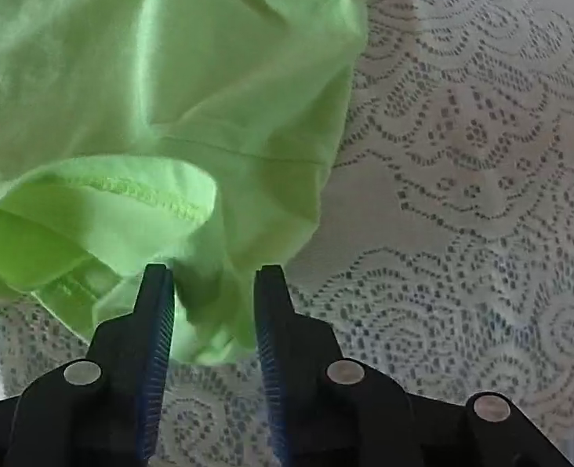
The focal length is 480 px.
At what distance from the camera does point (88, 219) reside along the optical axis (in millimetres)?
156

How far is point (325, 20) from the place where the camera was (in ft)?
0.657

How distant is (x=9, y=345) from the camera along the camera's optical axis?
0.621ft

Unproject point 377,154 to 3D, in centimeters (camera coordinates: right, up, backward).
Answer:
(3.8, 3.2, -19.6)

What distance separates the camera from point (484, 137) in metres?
0.196

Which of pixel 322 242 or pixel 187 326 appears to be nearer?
pixel 187 326

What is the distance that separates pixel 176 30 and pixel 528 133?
0.540 feet

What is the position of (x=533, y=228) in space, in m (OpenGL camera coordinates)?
(0.107, -0.002, -0.192)

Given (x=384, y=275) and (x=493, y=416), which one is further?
(x=384, y=275)

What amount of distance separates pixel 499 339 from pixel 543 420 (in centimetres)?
4.7

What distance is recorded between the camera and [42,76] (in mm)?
204

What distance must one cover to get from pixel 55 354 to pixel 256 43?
0.533ft

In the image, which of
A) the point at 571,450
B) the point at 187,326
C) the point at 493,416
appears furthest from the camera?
the point at 571,450

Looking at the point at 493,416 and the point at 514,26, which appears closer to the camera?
the point at 493,416

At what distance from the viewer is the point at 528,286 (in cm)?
18.9

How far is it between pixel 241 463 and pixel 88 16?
0.716 feet

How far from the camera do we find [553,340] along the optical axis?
0.611 ft

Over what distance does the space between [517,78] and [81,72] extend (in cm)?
20.5

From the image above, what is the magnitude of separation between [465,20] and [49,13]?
209mm

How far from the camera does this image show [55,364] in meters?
0.189

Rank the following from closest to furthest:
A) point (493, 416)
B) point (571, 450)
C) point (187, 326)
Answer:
point (493, 416) → point (187, 326) → point (571, 450)

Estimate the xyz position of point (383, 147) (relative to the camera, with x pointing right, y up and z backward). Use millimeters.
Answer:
(40, 35, -197)

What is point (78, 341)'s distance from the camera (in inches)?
7.50
